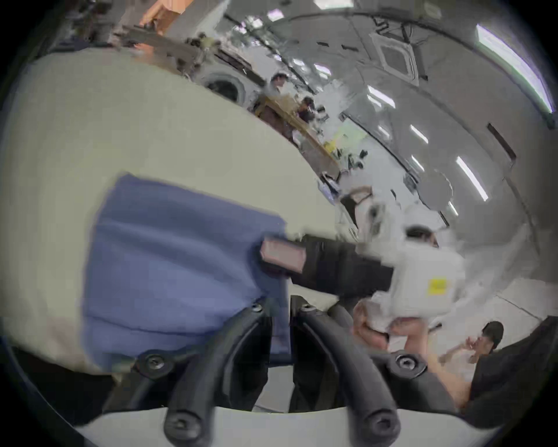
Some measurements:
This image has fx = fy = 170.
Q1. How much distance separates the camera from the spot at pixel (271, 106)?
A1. 138.8 cm.

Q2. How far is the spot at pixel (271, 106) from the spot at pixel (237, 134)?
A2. 123.8 cm.

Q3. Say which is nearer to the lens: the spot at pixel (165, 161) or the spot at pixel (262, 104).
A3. The spot at pixel (165, 161).

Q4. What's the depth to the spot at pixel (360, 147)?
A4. 424.5 cm.

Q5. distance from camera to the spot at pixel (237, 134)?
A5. 51.0 cm.

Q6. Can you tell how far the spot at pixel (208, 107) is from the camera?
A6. 49.6 cm.

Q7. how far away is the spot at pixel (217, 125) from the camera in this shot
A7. 43.6 cm.

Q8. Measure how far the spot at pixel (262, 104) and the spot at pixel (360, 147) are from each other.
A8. 404.9 cm.

